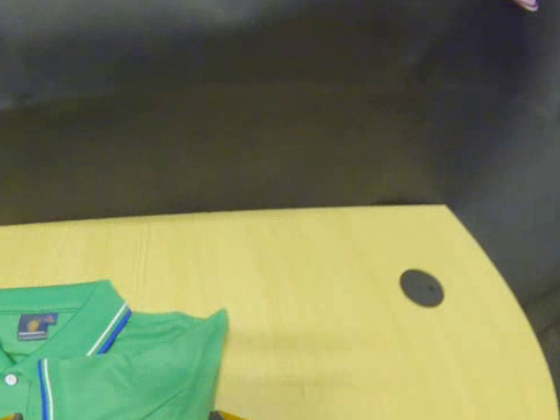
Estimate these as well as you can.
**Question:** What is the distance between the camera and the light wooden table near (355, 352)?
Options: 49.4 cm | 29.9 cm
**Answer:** 29.9 cm

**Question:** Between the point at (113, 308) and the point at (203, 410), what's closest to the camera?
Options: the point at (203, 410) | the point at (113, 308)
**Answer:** the point at (203, 410)

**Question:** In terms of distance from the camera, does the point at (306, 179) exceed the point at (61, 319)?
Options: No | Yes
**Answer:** Yes

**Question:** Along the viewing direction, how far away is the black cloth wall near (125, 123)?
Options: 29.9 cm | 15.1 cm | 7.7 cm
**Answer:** 29.9 cm

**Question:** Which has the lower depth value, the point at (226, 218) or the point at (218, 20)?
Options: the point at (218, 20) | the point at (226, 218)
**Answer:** the point at (218, 20)

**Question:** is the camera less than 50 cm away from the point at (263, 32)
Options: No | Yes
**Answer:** Yes

